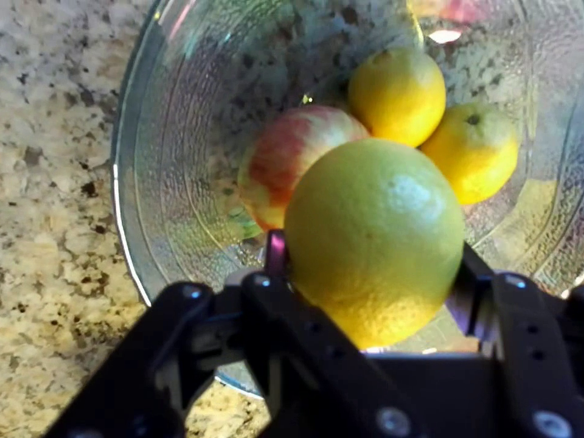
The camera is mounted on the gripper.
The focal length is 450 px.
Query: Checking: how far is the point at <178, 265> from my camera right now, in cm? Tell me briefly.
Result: From the viewpoint of this photo, the point at <178, 265> is 23.6 cm away.
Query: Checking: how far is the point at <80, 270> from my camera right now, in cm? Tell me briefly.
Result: From the viewpoint of this photo, the point at <80, 270> is 30.3 cm away.
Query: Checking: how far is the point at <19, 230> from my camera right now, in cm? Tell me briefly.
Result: From the viewpoint of this photo, the point at <19, 230> is 28.1 cm away.
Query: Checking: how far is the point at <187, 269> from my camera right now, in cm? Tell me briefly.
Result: From the viewpoint of this photo, the point at <187, 269> is 24.3 cm away.
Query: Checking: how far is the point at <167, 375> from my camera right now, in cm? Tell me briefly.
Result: From the viewpoint of this photo, the point at <167, 375> is 9.0 cm away.
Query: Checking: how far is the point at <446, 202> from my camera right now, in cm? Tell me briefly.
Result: From the viewpoint of this photo, the point at <446, 202> is 12.8 cm away.
